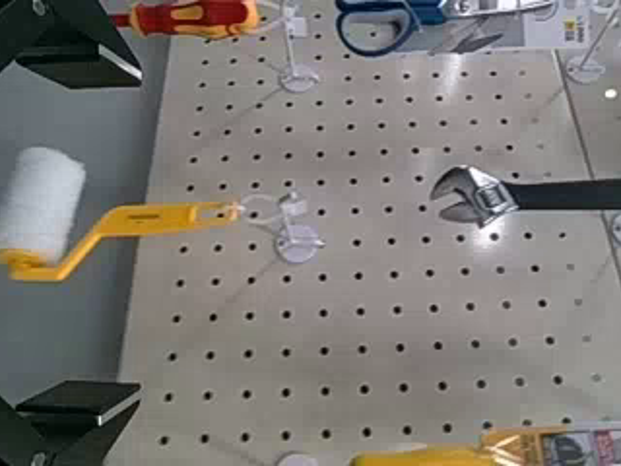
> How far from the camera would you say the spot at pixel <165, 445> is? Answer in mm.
304 millimetres
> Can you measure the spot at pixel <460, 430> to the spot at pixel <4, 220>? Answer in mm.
331 millimetres
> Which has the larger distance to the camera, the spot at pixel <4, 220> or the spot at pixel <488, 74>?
the spot at pixel <488, 74>
